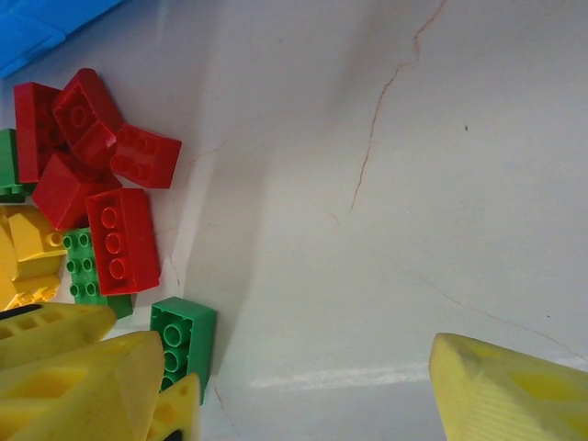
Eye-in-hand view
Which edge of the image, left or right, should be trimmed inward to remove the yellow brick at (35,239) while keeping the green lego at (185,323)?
Left.
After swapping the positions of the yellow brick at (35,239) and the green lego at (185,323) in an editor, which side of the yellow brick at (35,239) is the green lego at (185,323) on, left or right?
Left.
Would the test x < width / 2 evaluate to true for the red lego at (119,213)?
Yes.
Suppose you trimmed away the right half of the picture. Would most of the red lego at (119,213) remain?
Yes.
